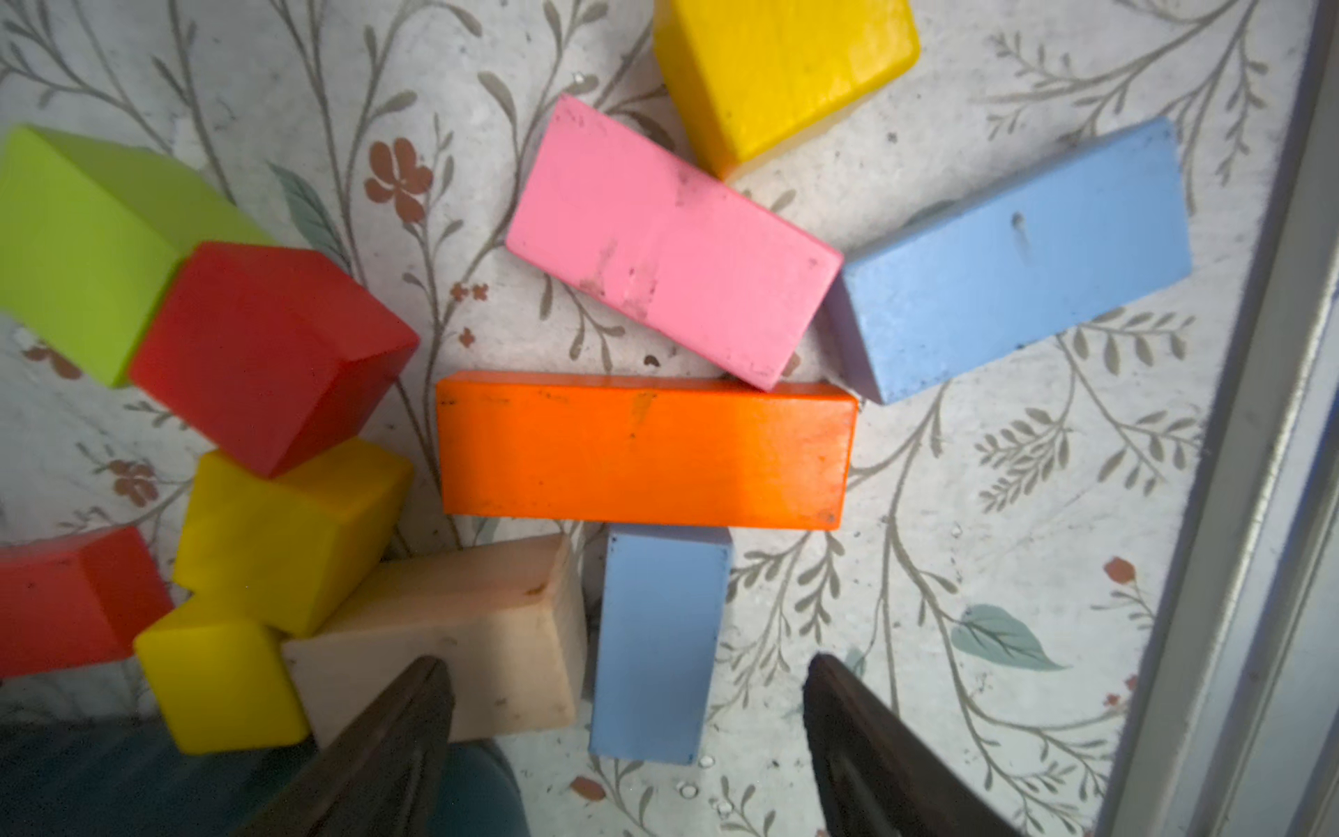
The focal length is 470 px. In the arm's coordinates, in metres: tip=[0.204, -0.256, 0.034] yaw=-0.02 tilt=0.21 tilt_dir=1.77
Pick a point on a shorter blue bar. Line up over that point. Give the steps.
Shorter blue bar: at (659, 636)
Where the gripper would land: (640, 620)
Offset right in the image ≈ 0.004 m
Offset up in the image ≈ -0.004 m
Image right, in the arm's axes = (cos(yaw), sin(yaw)) = (cos(-0.02), sin(-0.02)) = (1.000, -0.020)
Image up, in the arm's axes = (-sin(yaw), cos(yaw)) = (0.020, 1.000)
Move = offset right × image right + offset up × image up = 0.004 × (1.000, -0.020) + (-0.004) × (0.020, 1.000) = (0.004, -0.004) m
Target = tip + move = (0.204, -0.256) + (0.004, -0.004) = (0.208, -0.260) m
Distance to move = √(0.004² + (-0.004)²) = 0.006 m
Lined up before moving (within 0.02 m)? 0.006 < 0.02, so yes
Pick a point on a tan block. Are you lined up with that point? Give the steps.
Tan block: at (463, 630)
Where the gripper would land: (640, 620)
Offset right in the image ≈ -0.034 m
Offset up in the image ≈ 0.011 m, after correcting for the viewing angle (in raw pixels, the point is below the landing spot)
Image right, in the arm's axes = (cos(yaw), sin(yaw)) = (cos(-0.02), sin(-0.02)) = (1.000, -0.020)
Image up, in the arm's axes = (-sin(yaw), cos(yaw)) = (0.020, 1.000)
Move = offset right × image right + offset up × image up = -0.034 × (1.000, -0.020) + 0.011 × (0.020, 1.000) = (-0.034, 0.012) m
Target = tip + move = (0.204, -0.256) + (-0.034, 0.012) = (0.170, -0.244) m
Distance to move = √((-0.034)² + 0.012²) = 0.036 m
Lined up (within 0.02 m)? 0.036 ≥ 0.02, so no
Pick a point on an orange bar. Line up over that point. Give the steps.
Orange bar: at (644, 450)
Where the gripper would land: (640, 620)
Offset right in the image ≈ 0.001 m
Offset up in the image ≈ 0.040 m
Image right, in the arm's axes = (cos(yaw), sin(yaw)) = (cos(-0.02), sin(-0.02)) = (1.000, -0.020)
Image up, in the arm's axes = (-sin(yaw), cos(yaw)) = (0.020, 1.000)
Move = offset right × image right + offset up × image up = 0.001 × (1.000, -0.020) + 0.040 × (0.020, 1.000) = (0.002, 0.040) m
Target = tip + move = (0.204, -0.256) + (0.002, 0.040) = (0.206, -0.216) m
Distance to move = √(0.002² + 0.040²) = 0.040 m
Lined up before moving (within 0.02 m)? 0.040 ≥ 0.02, so no
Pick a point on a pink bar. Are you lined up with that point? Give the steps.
Pink bar: at (667, 245)
Where the gripper would land: (640, 620)
Offset right in the image ≈ 0.005 m
Offset up in the image ≈ 0.080 m
Image right, in the arm's axes = (cos(yaw), sin(yaw)) = (cos(-0.02), sin(-0.02)) = (1.000, -0.020)
Image up, in the arm's axes = (-sin(yaw), cos(yaw)) = (0.020, 1.000)
Move = offset right × image right + offset up × image up = 0.005 × (1.000, -0.020) + 0.080 × (0.020, 1.000) = (0.007, 0.080) m
Target = tip + move = (0.204, -0.256) + (0.007, 0.080) = (0.211, -0.176) m
Distance to move = √(0.007² + 0.080²) = 0.080 m
Lined up (within 0.02 m)? 0.080 ≥ 0.02, so no
